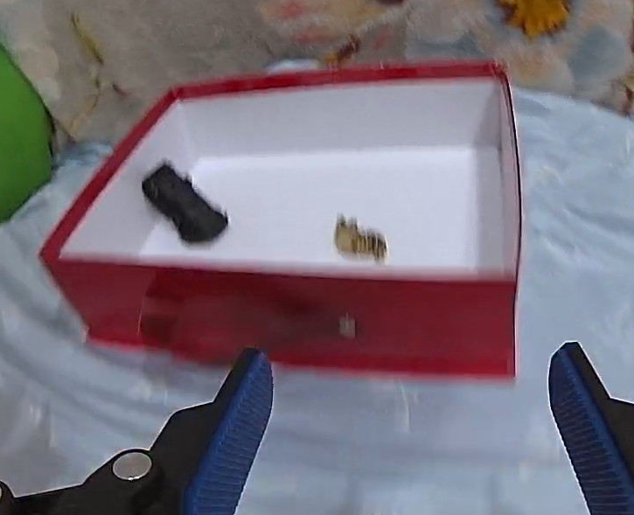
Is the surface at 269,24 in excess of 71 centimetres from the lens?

No

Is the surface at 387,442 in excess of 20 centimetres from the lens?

Yes

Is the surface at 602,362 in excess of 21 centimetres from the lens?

Yes

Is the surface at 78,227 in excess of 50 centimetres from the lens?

No

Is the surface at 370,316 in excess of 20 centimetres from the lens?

Yes

